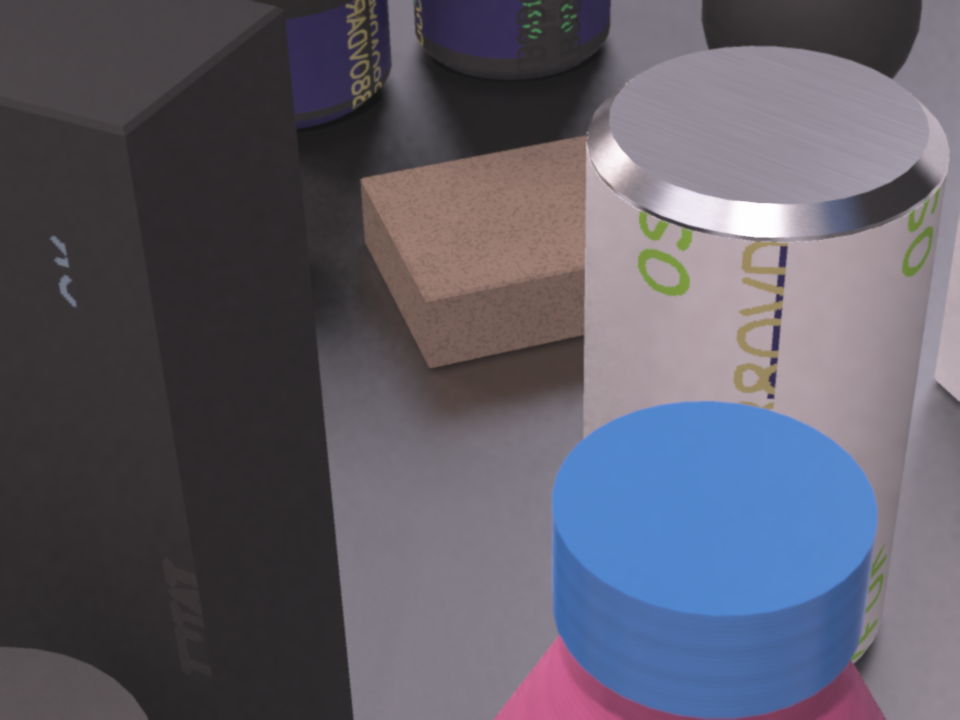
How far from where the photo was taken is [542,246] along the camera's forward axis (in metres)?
0.49

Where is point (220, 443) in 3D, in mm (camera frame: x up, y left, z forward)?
(-12, 39, 277)

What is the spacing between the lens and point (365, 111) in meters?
0.59

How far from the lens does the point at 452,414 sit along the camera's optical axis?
46.8cm

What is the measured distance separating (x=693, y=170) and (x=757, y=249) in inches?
0.77

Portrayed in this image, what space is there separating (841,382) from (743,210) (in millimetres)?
41

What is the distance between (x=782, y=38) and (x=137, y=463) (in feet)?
1.06

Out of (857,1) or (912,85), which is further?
(912,85)

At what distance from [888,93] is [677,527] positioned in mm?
197

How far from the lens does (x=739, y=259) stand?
0.32 metres

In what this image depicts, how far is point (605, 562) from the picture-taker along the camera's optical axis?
0.17 metres

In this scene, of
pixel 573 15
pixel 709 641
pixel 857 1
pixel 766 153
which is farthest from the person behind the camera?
pixel 573 15

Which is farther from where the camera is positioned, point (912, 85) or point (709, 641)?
point (912, 85)

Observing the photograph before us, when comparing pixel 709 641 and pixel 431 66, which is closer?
pixel 709 641

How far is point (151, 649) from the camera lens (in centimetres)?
29.7

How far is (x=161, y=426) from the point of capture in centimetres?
26.4

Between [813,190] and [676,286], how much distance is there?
2.9 cm

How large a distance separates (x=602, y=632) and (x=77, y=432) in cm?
12.8

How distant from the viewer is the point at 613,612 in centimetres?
16.5

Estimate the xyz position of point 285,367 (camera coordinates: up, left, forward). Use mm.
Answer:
(-1, 30, 289)

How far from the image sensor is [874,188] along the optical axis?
319 mm

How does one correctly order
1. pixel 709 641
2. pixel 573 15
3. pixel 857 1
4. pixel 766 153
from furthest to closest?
1. pixel 573 15
2. pixel 857 1
3. pixel 766 153
4. pixel 709 641

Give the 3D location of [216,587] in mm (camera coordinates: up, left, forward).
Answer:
(-35, 41, 287)
